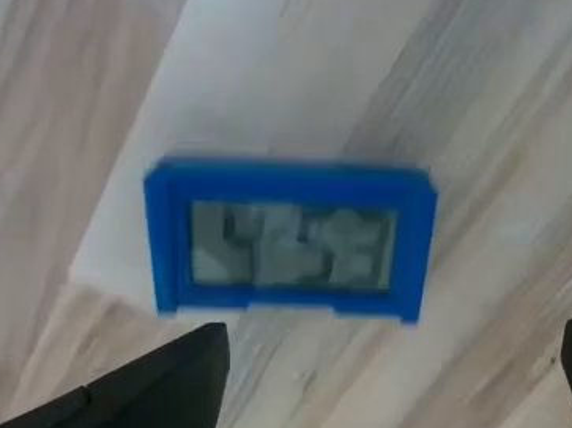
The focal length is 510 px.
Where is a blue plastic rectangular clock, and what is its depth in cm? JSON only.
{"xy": [278, 233], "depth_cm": 11.7}
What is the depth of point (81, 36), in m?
0.108
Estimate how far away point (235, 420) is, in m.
0.155
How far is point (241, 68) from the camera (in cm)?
11.3
